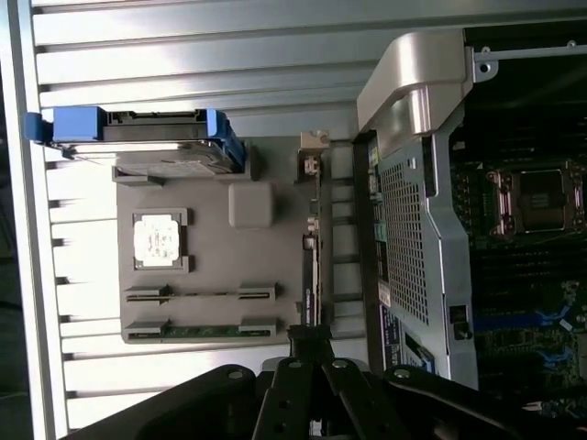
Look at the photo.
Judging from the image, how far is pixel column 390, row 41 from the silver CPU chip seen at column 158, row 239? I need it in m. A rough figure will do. It comes to 0.31 m.
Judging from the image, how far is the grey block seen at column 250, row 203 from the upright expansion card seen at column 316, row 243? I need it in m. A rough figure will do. It comes to 0.09 m.
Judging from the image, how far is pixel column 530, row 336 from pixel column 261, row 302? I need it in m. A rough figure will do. It comes to 0.27 m.
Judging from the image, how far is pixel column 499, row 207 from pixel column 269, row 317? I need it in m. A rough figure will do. It comes to 0.25 m.
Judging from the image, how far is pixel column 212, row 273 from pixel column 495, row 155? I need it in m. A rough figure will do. It comes to 0.30 m.
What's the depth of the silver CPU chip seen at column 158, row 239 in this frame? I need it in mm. Maybe 349 mm.
